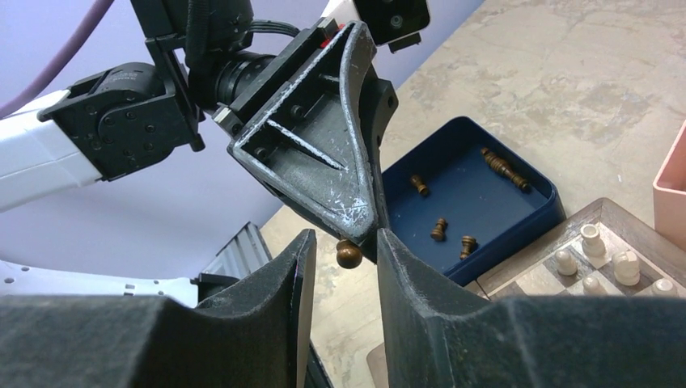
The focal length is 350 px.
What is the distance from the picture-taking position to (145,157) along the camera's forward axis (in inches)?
9.55

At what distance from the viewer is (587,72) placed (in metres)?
0.443

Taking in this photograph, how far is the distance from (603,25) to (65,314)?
623 mm

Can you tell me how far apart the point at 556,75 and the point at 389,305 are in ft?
1.632

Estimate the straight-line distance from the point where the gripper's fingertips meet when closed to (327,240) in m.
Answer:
0.406

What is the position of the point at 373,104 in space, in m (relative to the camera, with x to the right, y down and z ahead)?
(0.014, -0.056, 0.208)

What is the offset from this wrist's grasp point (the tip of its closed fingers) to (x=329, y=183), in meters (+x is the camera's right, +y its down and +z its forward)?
(-0.007, -0.022, 0.010)

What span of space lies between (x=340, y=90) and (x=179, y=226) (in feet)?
1.896

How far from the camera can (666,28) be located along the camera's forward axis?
16.22 inches

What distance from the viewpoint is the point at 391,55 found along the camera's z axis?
26.27 inches

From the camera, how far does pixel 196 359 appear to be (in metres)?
0.041

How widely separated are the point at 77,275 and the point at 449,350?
40.0 centimetres

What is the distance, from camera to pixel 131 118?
0.734 ft

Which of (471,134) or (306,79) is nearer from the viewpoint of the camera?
(306,79)

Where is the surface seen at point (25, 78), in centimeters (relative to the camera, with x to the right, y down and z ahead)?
(-43.1, -16.1, 46.2)

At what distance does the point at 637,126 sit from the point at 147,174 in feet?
2.225

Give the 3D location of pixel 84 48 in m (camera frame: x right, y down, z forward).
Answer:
(-0.362, -0.206, 0.475)

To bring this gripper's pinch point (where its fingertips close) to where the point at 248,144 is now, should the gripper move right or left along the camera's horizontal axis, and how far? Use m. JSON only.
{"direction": "left", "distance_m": 0.048}

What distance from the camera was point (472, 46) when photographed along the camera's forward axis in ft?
2.017

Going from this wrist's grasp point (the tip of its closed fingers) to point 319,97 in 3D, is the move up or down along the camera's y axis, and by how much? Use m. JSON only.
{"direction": "up", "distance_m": 0.071}

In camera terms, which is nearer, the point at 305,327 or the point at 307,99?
the point at 305,327

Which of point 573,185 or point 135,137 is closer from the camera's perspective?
point 135,137

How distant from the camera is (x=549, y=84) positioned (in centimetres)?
46.7

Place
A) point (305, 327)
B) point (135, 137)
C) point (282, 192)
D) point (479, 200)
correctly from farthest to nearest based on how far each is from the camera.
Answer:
point (479, 200)
point (135, 137)
point (282, 192)
point (305, 327)

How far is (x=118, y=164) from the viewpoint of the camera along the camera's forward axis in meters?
0.241

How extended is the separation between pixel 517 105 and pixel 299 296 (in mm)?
483

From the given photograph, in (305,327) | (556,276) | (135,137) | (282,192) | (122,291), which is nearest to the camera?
(305,327)
